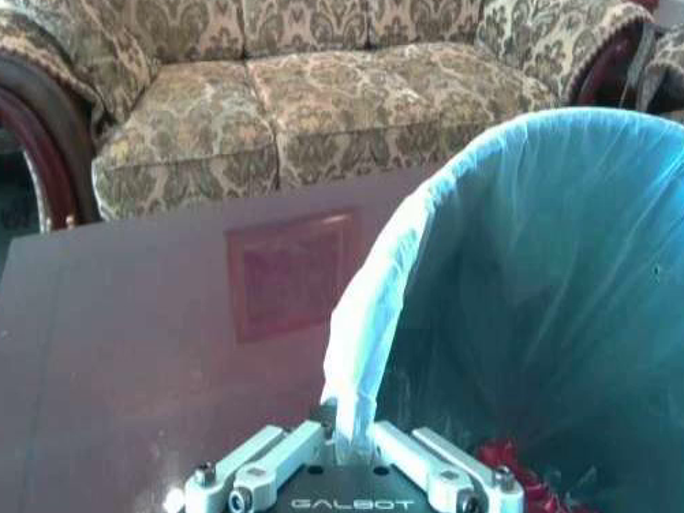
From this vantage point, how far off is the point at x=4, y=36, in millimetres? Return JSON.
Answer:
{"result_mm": 1065}
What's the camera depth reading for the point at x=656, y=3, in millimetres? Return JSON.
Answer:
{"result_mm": 2452}
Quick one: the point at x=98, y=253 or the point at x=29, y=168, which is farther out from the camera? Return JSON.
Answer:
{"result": "point at x=29, y=168"}
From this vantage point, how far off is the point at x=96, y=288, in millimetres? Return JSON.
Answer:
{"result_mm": 743}
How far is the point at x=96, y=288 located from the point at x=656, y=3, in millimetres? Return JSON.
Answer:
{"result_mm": 2883}
